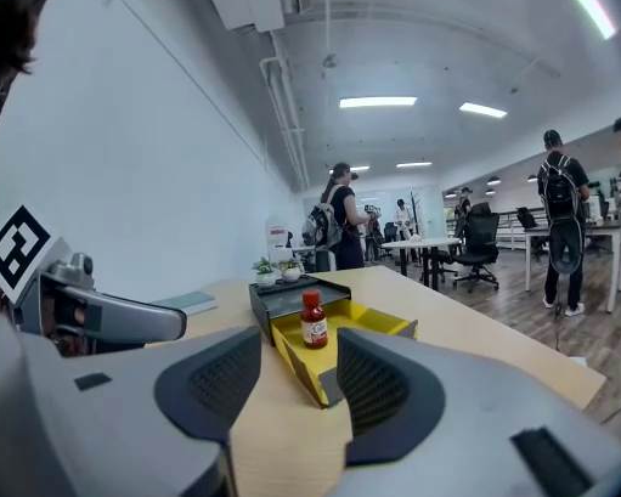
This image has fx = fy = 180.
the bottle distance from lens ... 0.3 m
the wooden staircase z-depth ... Not found
